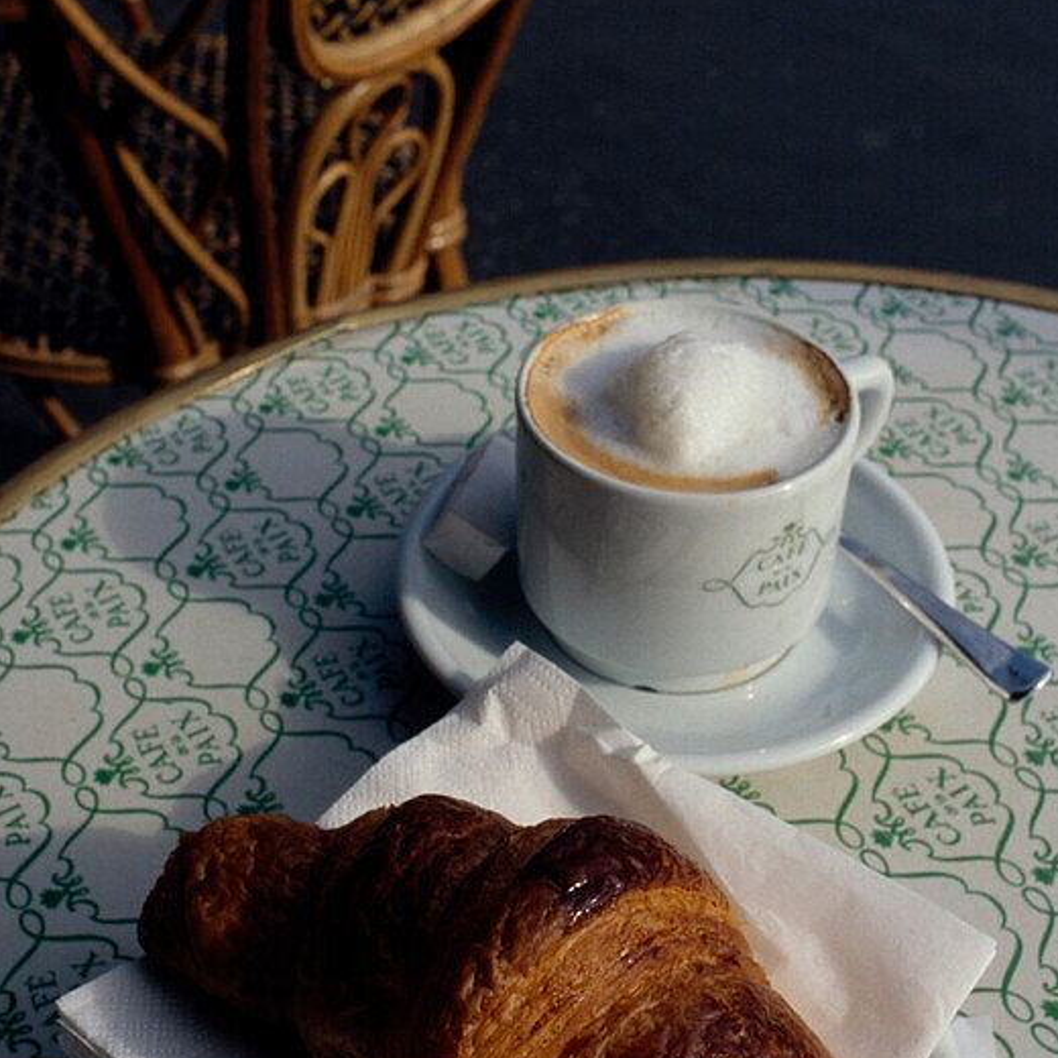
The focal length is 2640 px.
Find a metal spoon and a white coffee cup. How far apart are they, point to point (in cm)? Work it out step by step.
Metal spoon: at (957, 629), depth ≈ 62.5 cm
White coffee cup: at (682, 485), depth ≈ 59.1 cm
Difference in the image plane ≈ 7.5 cm
Depth difference = 62.5 − 59.1 = 3.4 cm
Distance = √(difference in the image plane² + depth difference²) = √(7.5² + 3.4²) = 8.2 cm
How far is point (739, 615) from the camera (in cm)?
60.4
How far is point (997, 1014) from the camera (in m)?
0.559
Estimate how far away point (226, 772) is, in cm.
60.9
